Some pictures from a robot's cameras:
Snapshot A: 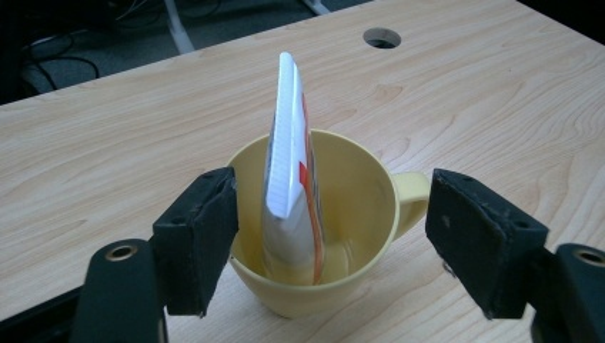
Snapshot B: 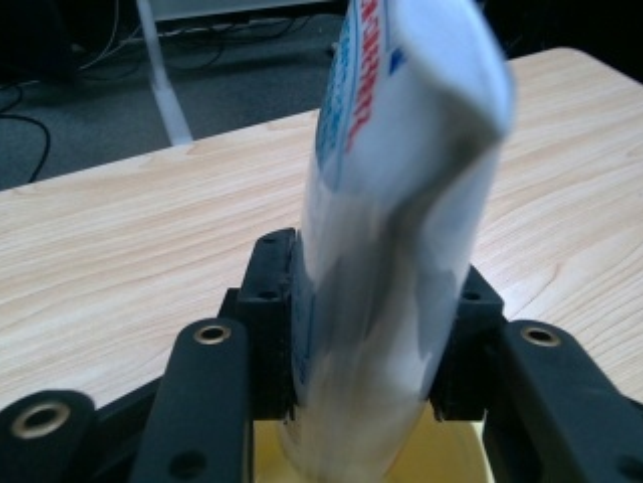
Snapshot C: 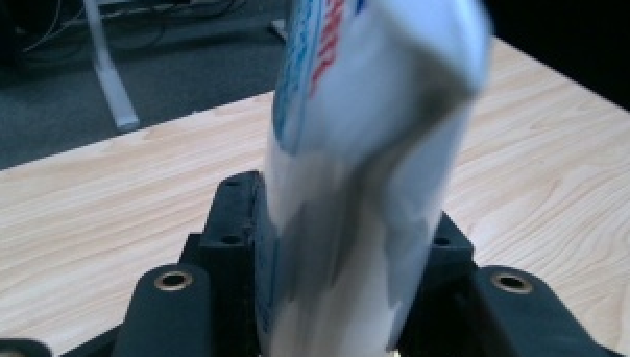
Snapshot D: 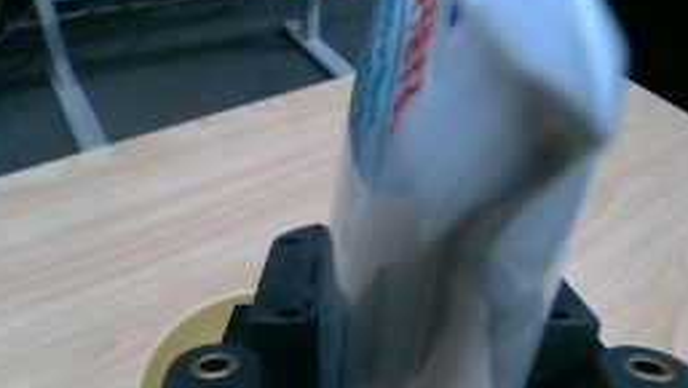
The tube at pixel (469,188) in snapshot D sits 5.2 cm from the camera.
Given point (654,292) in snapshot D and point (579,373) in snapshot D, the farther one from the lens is point (654,292) in snapshot D.
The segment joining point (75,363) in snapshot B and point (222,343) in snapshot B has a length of 21.6 cm.
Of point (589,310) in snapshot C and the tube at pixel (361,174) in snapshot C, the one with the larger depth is point (589,310) in snapshot C.
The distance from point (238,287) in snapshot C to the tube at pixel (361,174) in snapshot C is 3.6 cm.
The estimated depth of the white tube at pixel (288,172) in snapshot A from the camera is 8.2 cm.
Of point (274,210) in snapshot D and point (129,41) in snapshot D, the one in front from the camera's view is point (274,210) in snapshot D.
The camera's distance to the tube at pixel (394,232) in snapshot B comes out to 5.5 cm.
